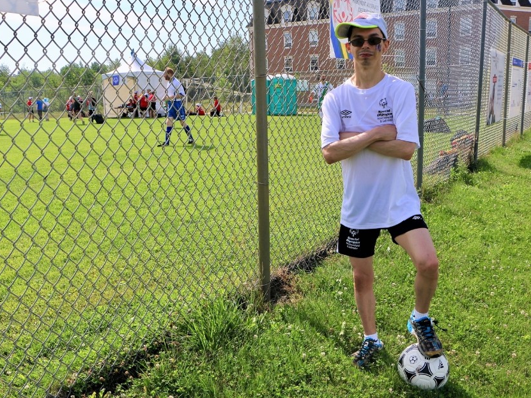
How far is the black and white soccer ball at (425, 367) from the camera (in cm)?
263.9
